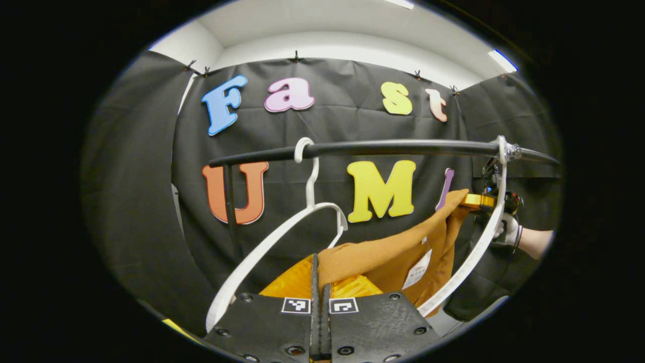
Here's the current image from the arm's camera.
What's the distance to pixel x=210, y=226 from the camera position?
53.7 cm

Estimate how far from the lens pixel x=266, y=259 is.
57.7 cm

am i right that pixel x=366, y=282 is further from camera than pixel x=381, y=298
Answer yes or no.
yes

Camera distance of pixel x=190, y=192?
50.1 cm

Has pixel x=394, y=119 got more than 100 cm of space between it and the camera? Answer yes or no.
no

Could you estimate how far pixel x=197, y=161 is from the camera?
50.7 cm

